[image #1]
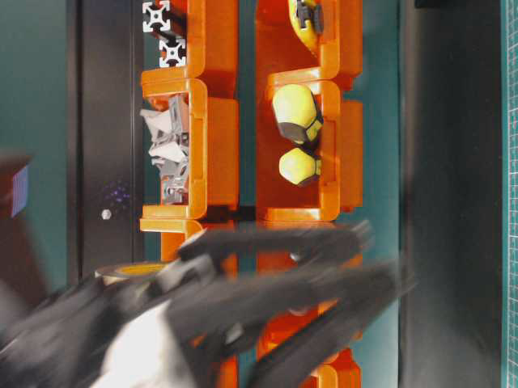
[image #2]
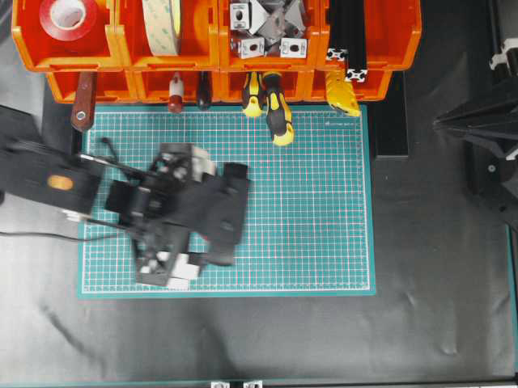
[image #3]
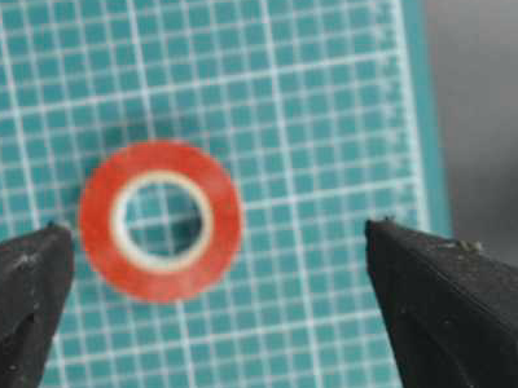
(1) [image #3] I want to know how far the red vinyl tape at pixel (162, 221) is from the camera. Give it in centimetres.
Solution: approximately 32 cm
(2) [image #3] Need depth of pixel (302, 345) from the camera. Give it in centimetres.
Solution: approximately 33 cm
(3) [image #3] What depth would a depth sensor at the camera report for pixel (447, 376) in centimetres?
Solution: approximately 13 cm
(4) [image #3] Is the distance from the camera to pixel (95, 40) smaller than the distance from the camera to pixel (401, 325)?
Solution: no
